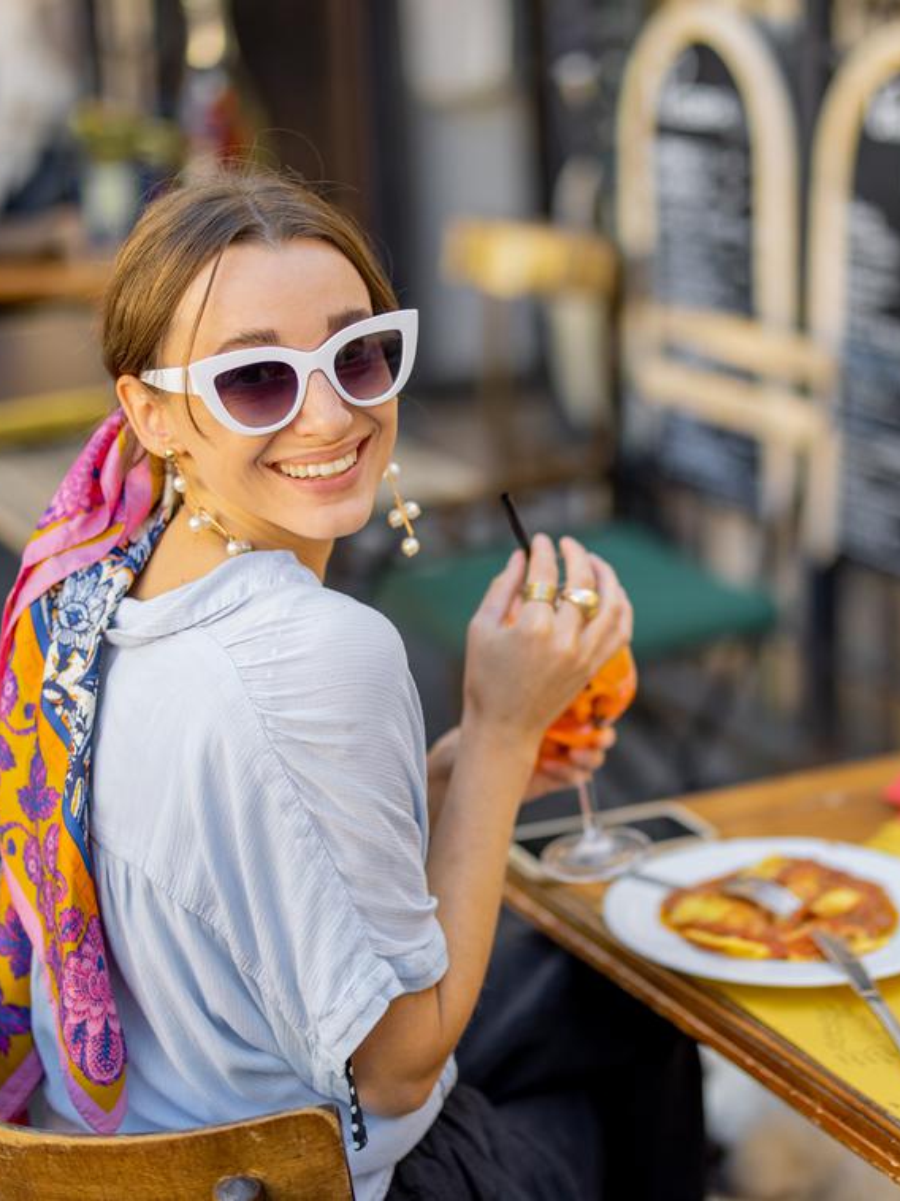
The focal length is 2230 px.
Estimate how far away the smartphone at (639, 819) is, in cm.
278.3
